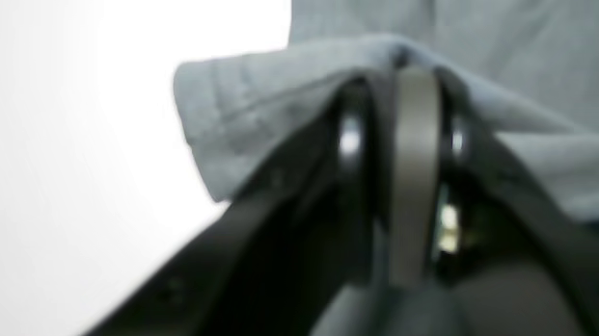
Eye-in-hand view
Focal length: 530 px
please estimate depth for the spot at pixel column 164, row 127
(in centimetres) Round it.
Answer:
Close to 23 cm.
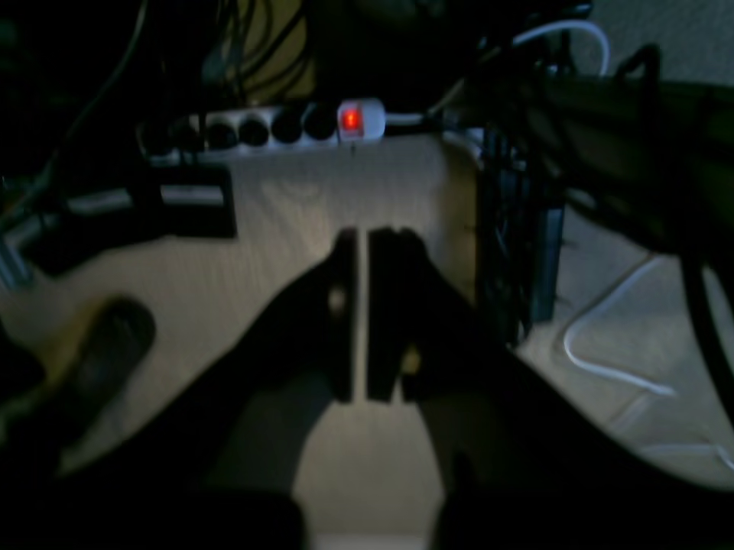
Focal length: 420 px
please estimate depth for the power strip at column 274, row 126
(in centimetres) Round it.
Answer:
Close to 49 cm.
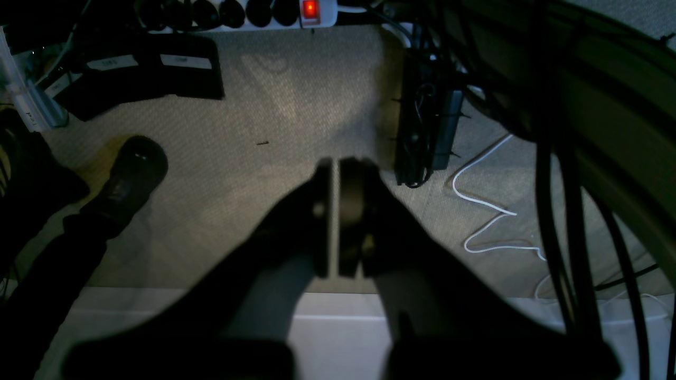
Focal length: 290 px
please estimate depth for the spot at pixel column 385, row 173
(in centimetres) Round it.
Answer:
Close to 75 cm.
